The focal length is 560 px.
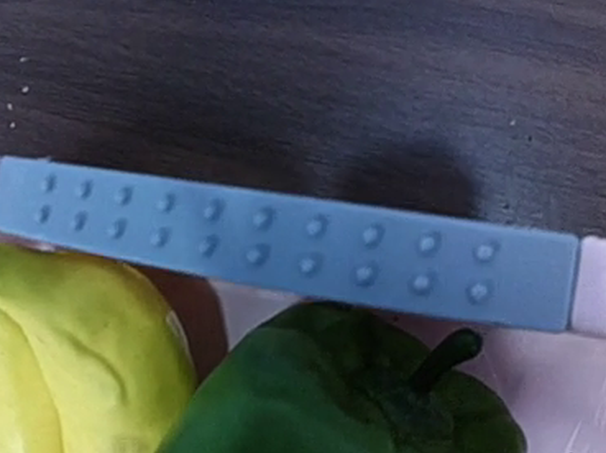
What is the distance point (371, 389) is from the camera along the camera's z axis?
0.09 metres

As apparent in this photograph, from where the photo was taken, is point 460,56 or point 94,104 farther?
point 94,104

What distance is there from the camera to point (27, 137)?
16.9cm

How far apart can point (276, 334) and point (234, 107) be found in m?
0.08

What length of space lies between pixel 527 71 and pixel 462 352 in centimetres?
8.4

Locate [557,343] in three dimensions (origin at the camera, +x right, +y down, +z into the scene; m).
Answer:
(0.064, 0.030, 0.129)

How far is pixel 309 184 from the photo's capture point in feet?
0.49

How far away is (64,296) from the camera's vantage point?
3.75 inches

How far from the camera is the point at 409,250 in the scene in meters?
0.06

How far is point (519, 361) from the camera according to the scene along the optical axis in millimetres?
131

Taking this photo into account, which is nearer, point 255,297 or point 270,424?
point 270,424

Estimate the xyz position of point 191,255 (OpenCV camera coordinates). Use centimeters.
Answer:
(-1.3, 0.3, 6.6)

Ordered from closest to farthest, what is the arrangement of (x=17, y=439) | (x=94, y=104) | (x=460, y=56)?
1. (x=17, y=439)
2. (x=460, y=56)
3. (x=94, y=104)

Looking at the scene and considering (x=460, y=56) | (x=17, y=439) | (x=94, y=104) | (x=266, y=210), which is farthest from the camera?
(x=94, y=104)

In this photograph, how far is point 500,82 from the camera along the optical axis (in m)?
0.14

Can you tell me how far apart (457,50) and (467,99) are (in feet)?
0.05

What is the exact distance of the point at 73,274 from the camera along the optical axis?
0.318 ft

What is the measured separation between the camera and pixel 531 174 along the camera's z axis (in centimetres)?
13.7

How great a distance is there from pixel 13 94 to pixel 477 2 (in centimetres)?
15.3

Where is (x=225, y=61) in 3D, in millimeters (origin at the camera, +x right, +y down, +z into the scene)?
(-22, -48, 156)

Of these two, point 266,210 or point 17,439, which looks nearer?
point 266,210

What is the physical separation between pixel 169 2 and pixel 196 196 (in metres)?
0.12

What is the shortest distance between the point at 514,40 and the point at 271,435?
119 millimetres
